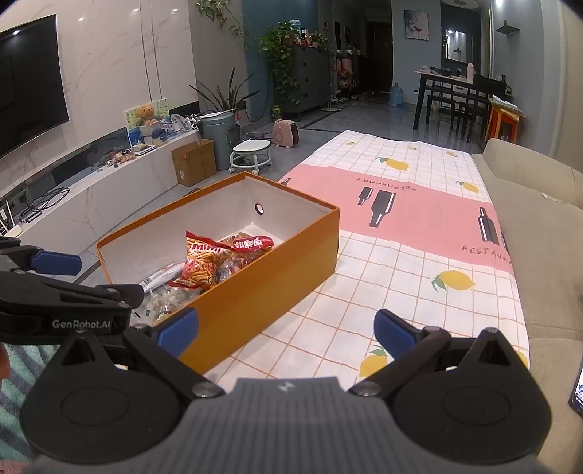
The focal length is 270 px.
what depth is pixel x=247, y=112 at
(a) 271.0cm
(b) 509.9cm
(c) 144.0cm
(a) 271.0cm
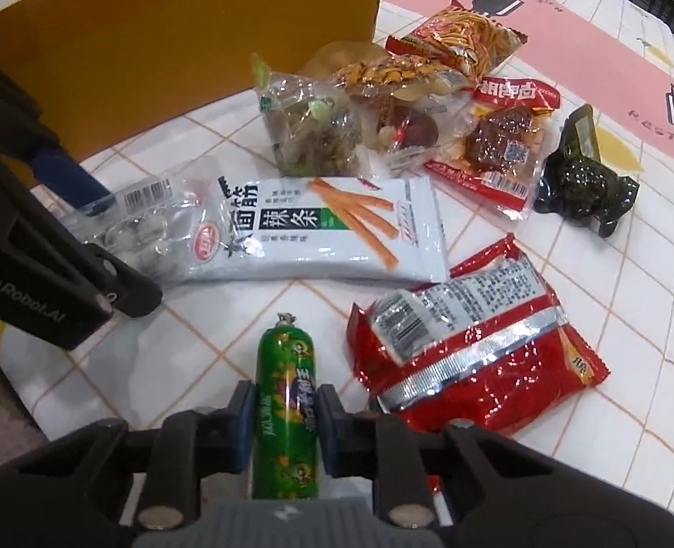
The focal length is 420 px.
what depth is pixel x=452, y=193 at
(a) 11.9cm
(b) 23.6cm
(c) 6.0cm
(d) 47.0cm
(b) 23.6cm
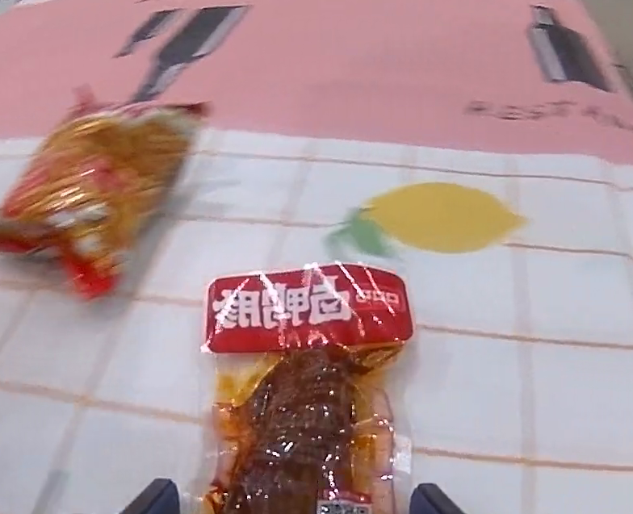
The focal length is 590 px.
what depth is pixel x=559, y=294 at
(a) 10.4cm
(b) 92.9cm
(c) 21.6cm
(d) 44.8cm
(c) 21.6cm
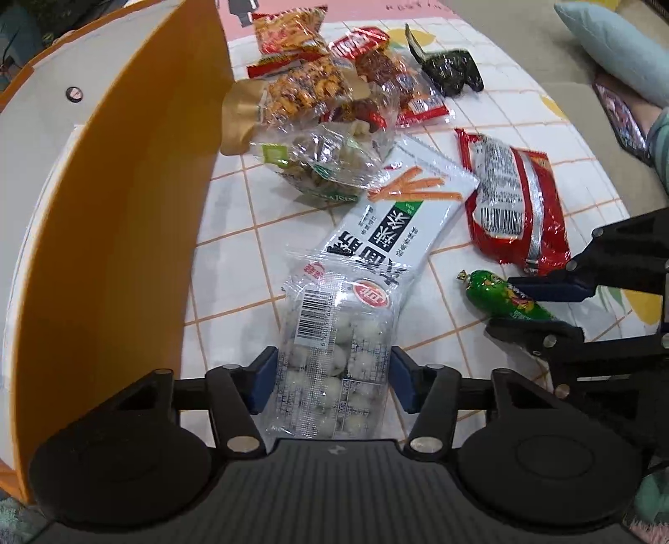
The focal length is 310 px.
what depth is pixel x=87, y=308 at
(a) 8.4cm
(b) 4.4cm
(a) 8.4cm
